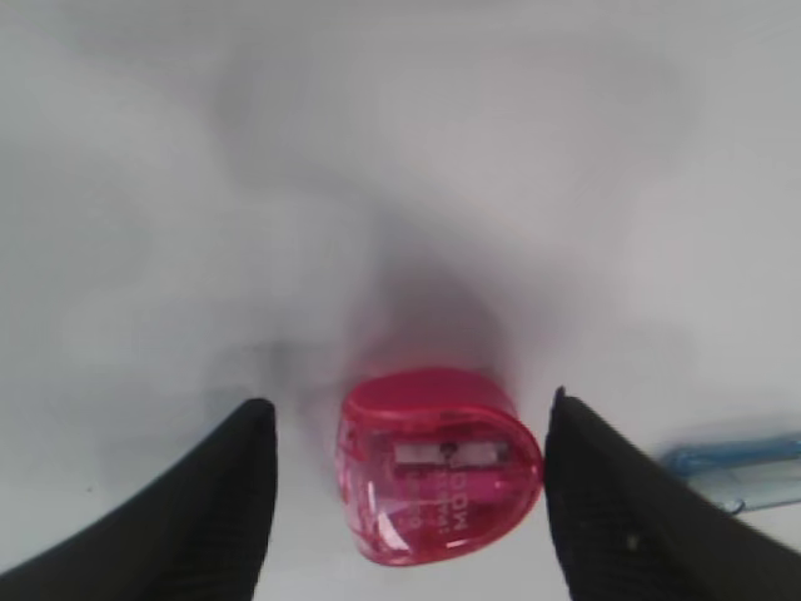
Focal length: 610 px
Tell me how far into the scene the red pencil sharpener located at x=441, y=468 sits, measured from the camera. Round it. Tell me briefly. Answer: 12 centimetres, roughly.
